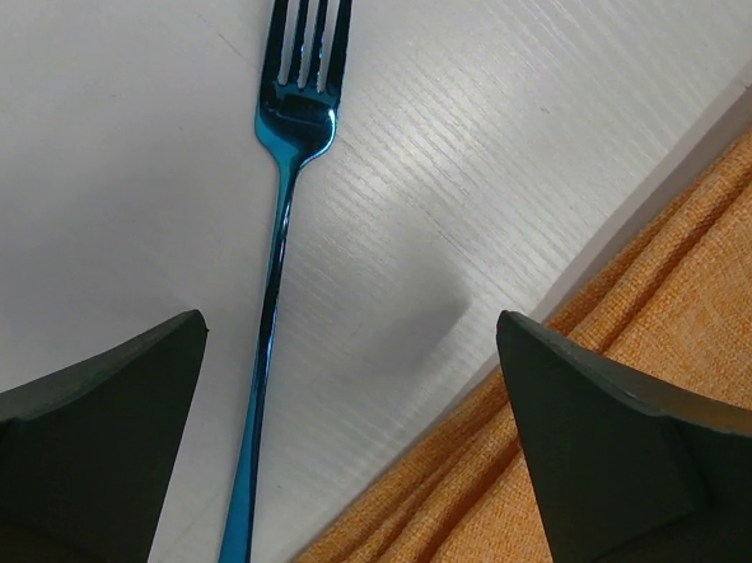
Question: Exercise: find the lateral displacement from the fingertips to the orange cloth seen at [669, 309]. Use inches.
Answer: 4.0 right

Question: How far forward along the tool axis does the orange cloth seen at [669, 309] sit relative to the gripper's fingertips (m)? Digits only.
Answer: 0.007

